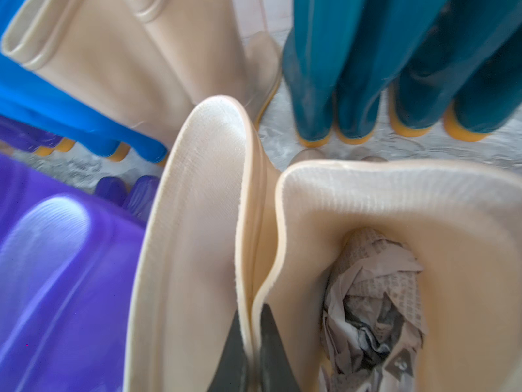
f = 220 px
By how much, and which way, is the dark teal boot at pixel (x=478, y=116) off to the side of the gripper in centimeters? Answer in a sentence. For the fingers to line up with the dark teal boot at pixel (x=478, y=116), the hand should shift 27.8 cm right.
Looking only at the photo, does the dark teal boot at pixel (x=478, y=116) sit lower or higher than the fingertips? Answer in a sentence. The dark teal boot at pixel (x=478, y=116) is higher in the photo.
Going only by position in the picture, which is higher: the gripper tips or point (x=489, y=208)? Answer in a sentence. Point (x=489, y=208) is higher in the picture.
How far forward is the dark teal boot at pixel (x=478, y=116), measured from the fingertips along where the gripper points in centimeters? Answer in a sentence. Projected onto the approach axis, the distance from the fingertips to the dark teal boot at pixel (x=478, y=116) comes to 22.3 cm.
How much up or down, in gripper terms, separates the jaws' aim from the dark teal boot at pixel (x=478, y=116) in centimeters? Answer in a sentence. Viewed through the wrist-mounted camera, the dark teal boot at pixel (x=478, y=116) is displaced vertically from the gripper's boresight by 4.6 cm up.
